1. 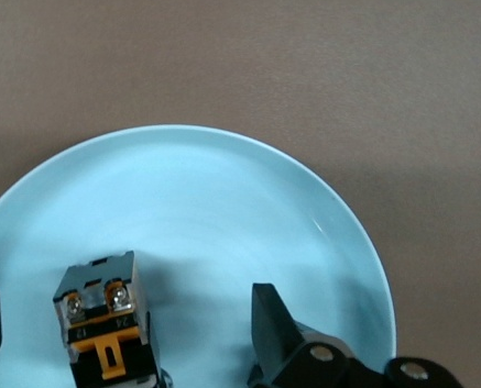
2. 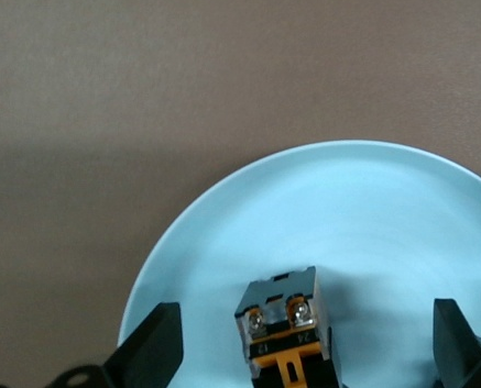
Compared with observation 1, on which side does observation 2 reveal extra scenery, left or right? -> left
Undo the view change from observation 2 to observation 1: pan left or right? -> left
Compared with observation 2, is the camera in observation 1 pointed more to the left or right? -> right
